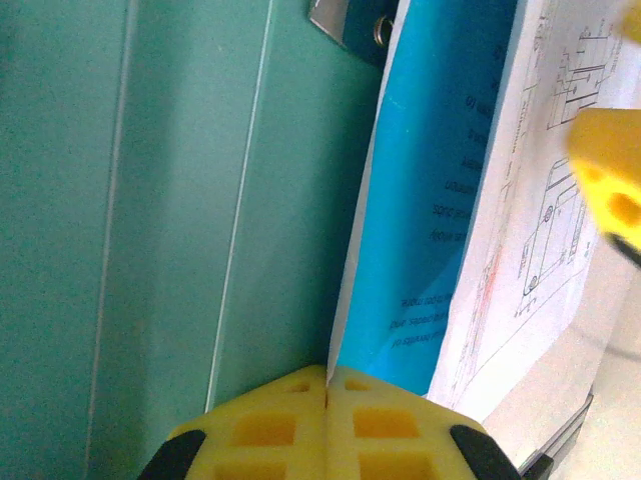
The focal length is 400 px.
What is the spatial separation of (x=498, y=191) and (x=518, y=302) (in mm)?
73

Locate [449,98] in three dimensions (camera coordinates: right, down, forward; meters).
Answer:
(0.031, -0.034, 0.095)

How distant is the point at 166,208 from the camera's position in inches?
2.29

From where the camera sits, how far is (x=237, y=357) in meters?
0.08

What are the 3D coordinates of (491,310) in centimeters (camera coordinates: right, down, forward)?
(6.4, 2.7, 14.7)

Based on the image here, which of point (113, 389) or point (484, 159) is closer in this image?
point (113, 389)

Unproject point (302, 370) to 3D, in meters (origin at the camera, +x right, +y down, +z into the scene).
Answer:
(-0.004, 0.029, 0.087)

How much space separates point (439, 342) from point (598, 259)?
25.2 cm

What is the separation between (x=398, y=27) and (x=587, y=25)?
0.10 meters

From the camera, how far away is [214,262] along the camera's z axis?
0.07m

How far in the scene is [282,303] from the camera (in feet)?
0.27

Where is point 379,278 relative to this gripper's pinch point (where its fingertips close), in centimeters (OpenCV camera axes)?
(1.3, -2.5, 0.2)

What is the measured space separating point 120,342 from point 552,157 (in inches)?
6.17

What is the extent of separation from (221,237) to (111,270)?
0.02m

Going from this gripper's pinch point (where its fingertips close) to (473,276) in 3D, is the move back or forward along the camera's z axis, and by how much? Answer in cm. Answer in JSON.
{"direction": "forward", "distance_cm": 3.0}

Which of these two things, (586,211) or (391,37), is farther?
(586,211)

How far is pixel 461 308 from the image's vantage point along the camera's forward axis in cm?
12.3

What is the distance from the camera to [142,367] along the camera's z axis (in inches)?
2.47

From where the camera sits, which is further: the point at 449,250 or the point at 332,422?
the point at 449,250

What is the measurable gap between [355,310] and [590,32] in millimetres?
137

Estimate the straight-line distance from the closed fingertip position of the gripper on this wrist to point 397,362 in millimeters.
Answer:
26

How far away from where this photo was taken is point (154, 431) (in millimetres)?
68

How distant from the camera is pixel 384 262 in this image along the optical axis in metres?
0.10

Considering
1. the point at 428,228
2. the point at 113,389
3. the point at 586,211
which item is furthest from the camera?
the point at 586,211

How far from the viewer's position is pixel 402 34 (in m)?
0.08

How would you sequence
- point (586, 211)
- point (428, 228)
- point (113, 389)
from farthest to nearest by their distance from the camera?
point (586, 211), point (428, 228), point (113, 389)

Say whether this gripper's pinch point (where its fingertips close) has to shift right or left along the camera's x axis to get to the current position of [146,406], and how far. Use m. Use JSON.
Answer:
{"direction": "left", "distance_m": 0.031}
